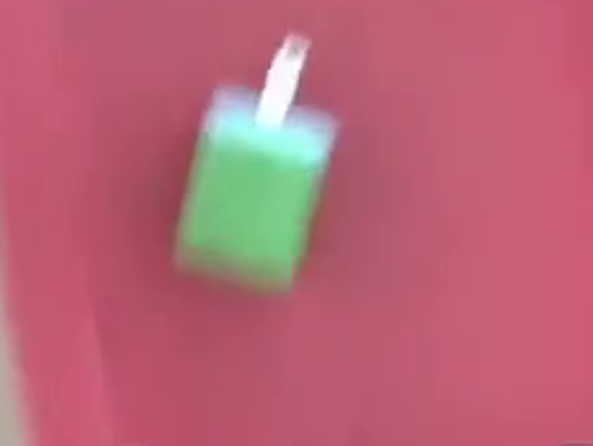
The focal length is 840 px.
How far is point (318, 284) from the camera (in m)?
0.242
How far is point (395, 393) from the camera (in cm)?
25.0
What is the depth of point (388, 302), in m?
0.246
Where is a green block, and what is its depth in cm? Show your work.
Position in the image: (253, 194)
Opposite edges: (196, 142), (326, 175)
Size in pixels = √((326 - 196)² + (175 - 142)²) = 134 px
Real size ≈ 3.2 cm
Distance = focal length × real size / size in pixels = 840 × 3.2 / 134 = 20.1 cm
